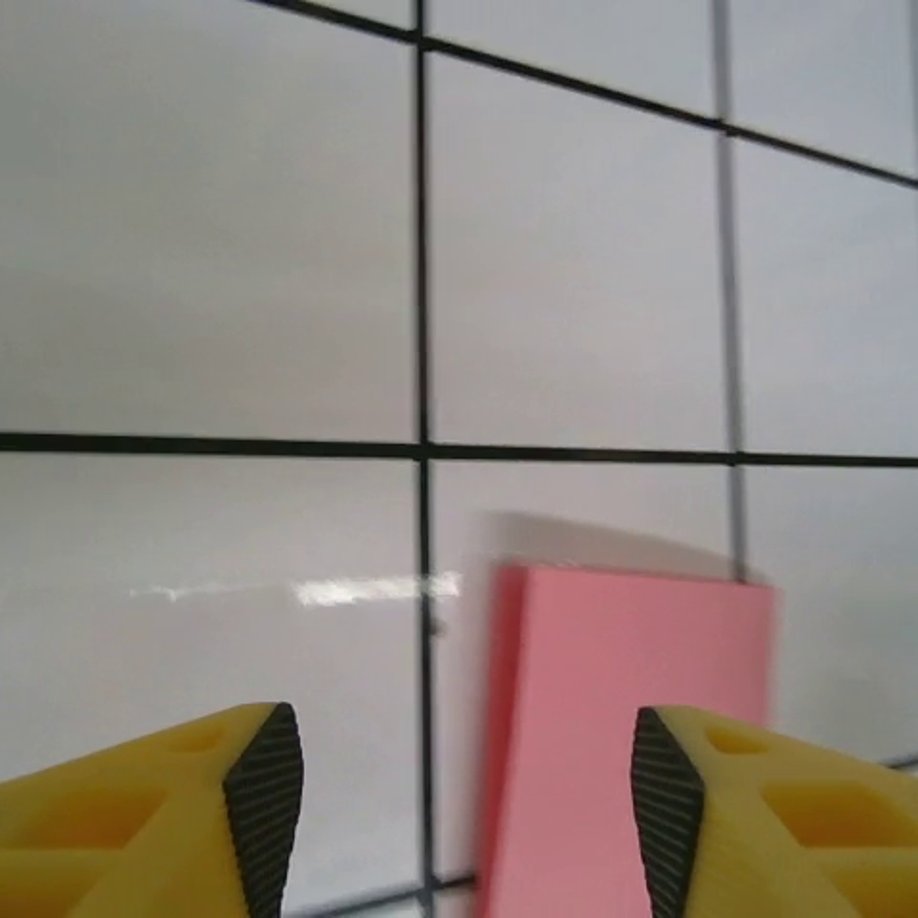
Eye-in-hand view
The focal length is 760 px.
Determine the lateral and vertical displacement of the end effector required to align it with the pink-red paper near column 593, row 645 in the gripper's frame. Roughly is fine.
Right: 3 cm, then down: 6 cm
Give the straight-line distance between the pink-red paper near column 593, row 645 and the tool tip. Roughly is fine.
About 11 cm
